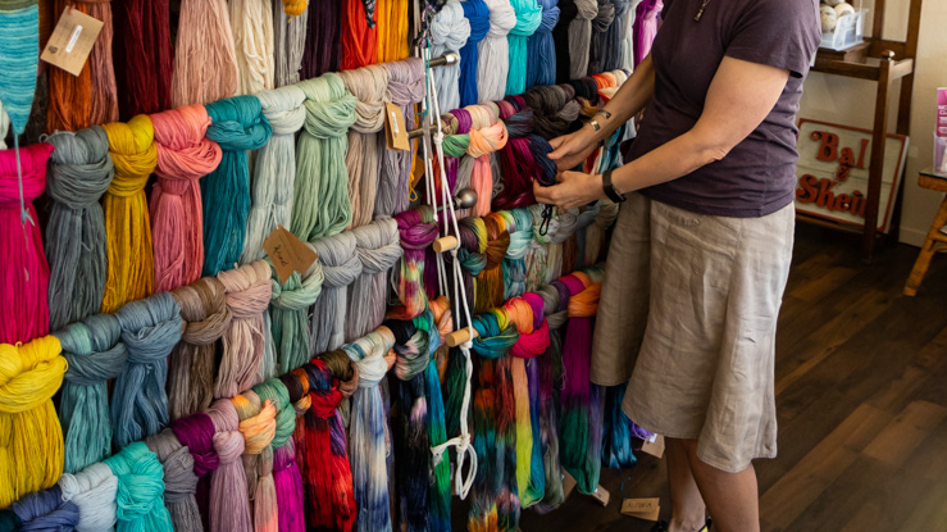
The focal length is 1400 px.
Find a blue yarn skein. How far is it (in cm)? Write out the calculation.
Location: (230, 178)
Opposite edges: (217, 273), (242, 96)
Size in pixels = sqrt((242 - 217)^2 + (273 - 96)^2) = 179 px
Actual size: about 29.3 cm
Depth = focal length * actual size / size in pixels = 1400 * 29.3 / 179 = 229.2 cm
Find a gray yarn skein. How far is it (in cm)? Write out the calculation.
Location: (76, 223)
Opposite edges: (73, 321), (81, 131)
Size in pixels = sqrt((81 - 73)^2 + (321 - 131)^2) = 190 px
Actual size: about 28.8 cm
Depth = focal length * actual size / size in pixels = 1400 * 28.8 / 190 = 212.2 cm
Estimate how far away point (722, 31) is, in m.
2.440
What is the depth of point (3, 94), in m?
1.966
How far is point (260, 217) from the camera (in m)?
2.358
